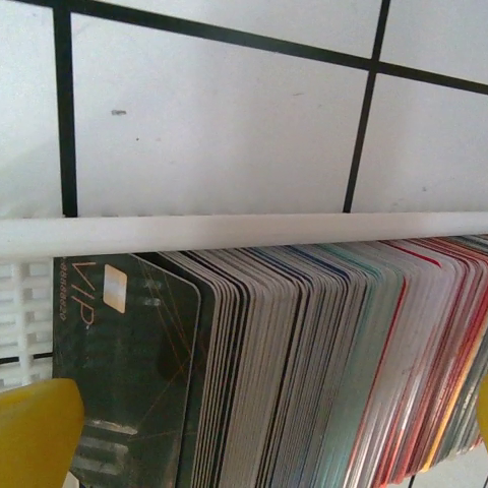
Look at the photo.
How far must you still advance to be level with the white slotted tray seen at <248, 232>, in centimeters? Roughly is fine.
2
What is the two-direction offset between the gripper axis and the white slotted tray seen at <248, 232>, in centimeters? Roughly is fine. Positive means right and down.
(-1, -3)
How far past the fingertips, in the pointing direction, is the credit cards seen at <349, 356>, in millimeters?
13
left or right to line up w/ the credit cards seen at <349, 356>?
right
